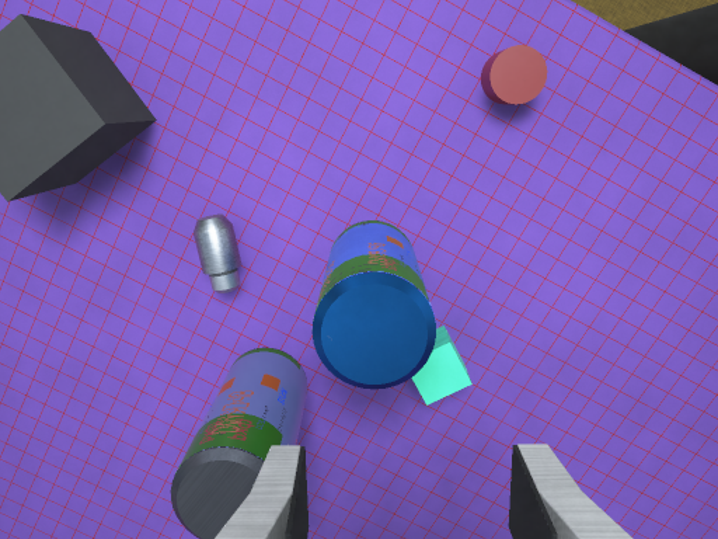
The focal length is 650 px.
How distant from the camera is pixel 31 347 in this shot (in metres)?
0.42

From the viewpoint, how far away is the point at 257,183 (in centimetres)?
39.1

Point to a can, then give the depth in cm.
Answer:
(373,309), 26.9 cm

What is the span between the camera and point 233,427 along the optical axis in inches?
12.15

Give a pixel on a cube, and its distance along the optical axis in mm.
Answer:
[442, 371], 387 mm

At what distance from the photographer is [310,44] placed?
37.1cm

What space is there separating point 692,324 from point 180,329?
1.062ft

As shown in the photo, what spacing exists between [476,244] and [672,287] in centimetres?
12.4

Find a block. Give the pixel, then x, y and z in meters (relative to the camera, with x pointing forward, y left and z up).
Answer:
(38, 107), at (0.305, 0.153, 0.077)

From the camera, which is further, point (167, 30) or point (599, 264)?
point (599, 264)

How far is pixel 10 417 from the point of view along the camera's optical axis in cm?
43.2

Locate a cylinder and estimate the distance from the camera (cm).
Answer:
(513, 75), 34.6 cm

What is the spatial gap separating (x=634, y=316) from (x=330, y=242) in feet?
0.64

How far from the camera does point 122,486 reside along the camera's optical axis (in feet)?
1.46

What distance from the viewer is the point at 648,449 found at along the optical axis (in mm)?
431

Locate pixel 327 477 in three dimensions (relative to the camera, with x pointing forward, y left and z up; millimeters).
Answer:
(439, 22, -143)

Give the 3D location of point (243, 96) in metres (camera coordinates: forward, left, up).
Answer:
(0.378, 0.068, 0.101)

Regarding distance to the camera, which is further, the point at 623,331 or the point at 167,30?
the point at 623,331

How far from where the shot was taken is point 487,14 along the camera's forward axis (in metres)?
0.37

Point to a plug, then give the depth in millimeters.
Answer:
(218,251), 377 millimeters

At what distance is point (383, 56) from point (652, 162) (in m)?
0.17
